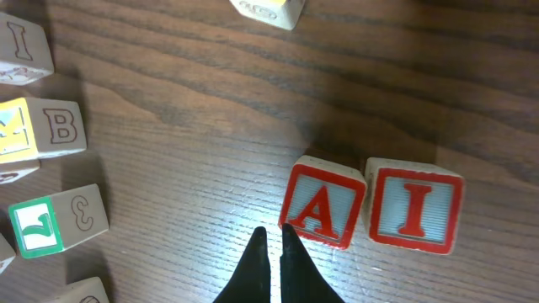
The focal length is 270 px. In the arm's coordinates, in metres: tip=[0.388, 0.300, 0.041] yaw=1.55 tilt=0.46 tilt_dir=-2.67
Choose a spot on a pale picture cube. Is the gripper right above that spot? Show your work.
Pale picture cube: at (59, 220)
Spot straight below the gripper: (276, 234)
Gap right in the image ≈ -0.115 m
Gap up in the image ≈ -0.002 m
Image right, in the arm's axes = (cos(yaw), sin(yaw)) = (cos(1.55), sin(1.55)) = (0.021, 1.000)
Image up, in the arm's axes = (-sin(yaw), cos(yaw)) = (-1.000, 0.021)
Move = gap right * image right + gap up * image up = -0.115 * (0.021, 1.000) + (-0.002) * (-1.000, 0.021) = (0.000, -0.115) m
New position = tip + move = (0.388, 0.300) + (0.000, -0.115) = (0.388, 0.185) m
Distance to move = sqrt(0.000^2 + (-0.115)^2) = 0.115 m
Lined up (within 0.02 m)? 0.115 >= 0.02, so no
